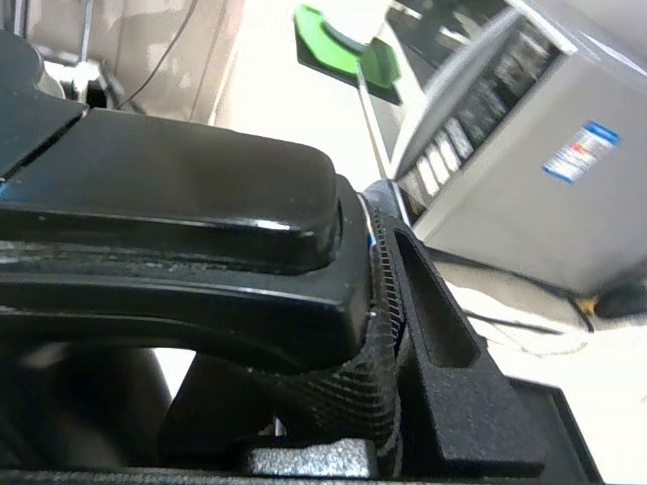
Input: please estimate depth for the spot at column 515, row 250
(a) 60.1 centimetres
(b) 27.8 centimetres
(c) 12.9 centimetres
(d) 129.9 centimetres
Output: a
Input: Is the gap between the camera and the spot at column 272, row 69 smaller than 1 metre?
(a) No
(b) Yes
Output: b
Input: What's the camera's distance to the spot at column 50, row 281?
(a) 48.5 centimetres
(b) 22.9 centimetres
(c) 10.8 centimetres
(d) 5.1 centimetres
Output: d
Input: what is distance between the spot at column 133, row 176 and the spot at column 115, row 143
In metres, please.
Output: 0.011 metres
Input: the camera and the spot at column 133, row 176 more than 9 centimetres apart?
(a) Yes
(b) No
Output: b
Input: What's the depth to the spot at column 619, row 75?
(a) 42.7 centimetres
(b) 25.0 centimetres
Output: a
